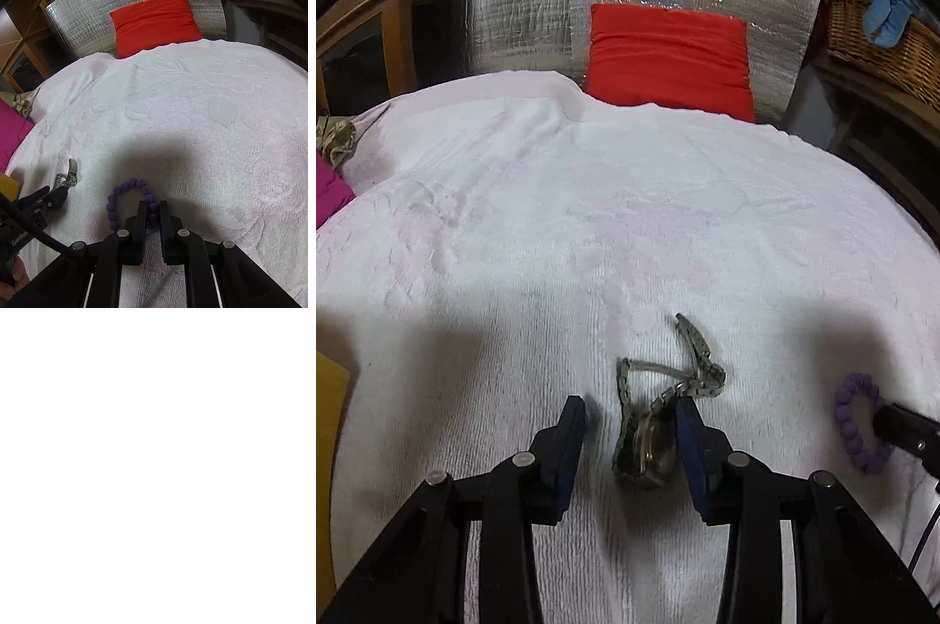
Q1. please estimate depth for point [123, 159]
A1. Roughly 16.4 centimetres.

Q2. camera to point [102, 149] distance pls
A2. Roughly 18.4 centimetres.

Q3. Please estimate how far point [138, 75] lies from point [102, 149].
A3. Roughly 20.3 centimetres.

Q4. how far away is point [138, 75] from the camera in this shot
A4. Roughly 29.1 centimetres.

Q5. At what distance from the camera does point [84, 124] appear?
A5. Roughly 23.5 centimetres.

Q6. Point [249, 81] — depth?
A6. Roughly 18.8 centimetres.

